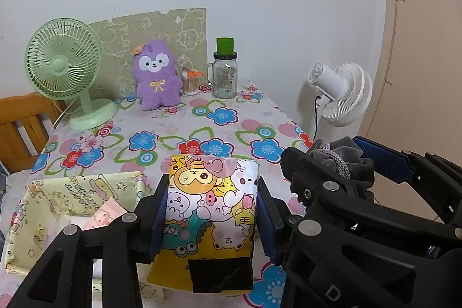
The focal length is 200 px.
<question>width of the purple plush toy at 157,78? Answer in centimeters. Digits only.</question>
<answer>12.7</answer>
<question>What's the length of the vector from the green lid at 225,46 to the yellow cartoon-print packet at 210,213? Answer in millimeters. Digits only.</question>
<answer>554</answer>
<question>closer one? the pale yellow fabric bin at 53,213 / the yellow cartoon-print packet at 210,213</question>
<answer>yellow cartoon-print packet</answer>
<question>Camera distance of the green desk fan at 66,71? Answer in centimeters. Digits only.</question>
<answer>38.9</answer>
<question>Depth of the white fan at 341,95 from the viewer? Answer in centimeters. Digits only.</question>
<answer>70.2</answer>
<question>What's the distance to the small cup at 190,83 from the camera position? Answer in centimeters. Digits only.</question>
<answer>65.6</answer>
